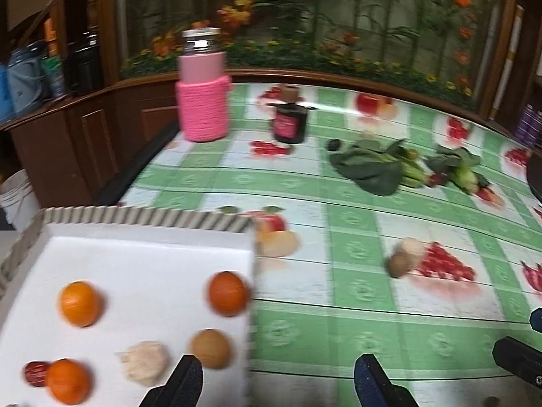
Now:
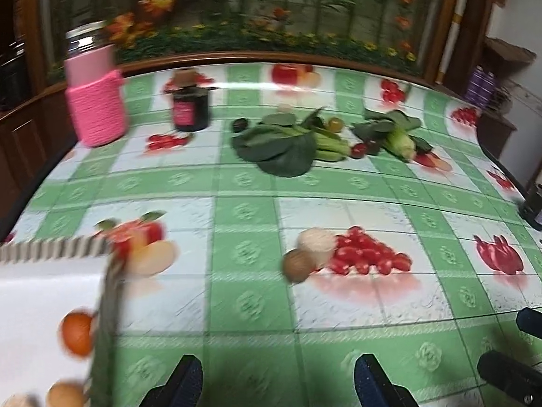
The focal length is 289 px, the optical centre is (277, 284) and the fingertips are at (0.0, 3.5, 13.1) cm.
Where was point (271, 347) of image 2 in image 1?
[381, 323]
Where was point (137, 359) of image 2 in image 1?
[273, 320]
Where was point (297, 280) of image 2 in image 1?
[396, 276]
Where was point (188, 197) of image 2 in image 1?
[301, 200]
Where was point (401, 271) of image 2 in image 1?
[469, 280]
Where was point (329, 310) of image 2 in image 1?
[420, 301]
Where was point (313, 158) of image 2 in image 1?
[398, 182]
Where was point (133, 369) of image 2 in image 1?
[268, 328]
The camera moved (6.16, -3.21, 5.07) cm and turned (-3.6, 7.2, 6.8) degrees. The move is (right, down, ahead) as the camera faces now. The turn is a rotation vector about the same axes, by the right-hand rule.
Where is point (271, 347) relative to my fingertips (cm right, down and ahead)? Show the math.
Match in image 1: (381, 323)
Lens distortion: too large to triangulate
Depth ≈ 18.1 cm
Right of the camera = (x − centre x) × depth ÷ focal length = (271 − 277) × 18.1 ÷ 289 = -0.4 cm
Down from the camera = (y − centre y) × depth ÷ focal length = (347 − 284) × 18.1 ÷ 289 = 3.9 cm
Offset = (right, down, depth) − fingertips = (-0.4, 3.9, 18.1) − (0.0, 3.5, 13.1) = (-0.4, 0.4, 5.0) cm
Would the fingertips close on that exact spot? no
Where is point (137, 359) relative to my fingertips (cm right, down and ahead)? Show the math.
Match in image 1: (273, 320)
Lens distortion: too large to triangulate
Depth ≈ 16.5 cm
Right of the camera ≈ -9.0 cm
Down from the camera ≈ 4.8 cm
Offset = (right, down, depth) − fingertips = (-9.0, 4.8, 16.5) − (0.0, 3.5, 13.1) = (-9.0, 1.3, 3.4) cm
Would the fingertips close on that exact spot? no
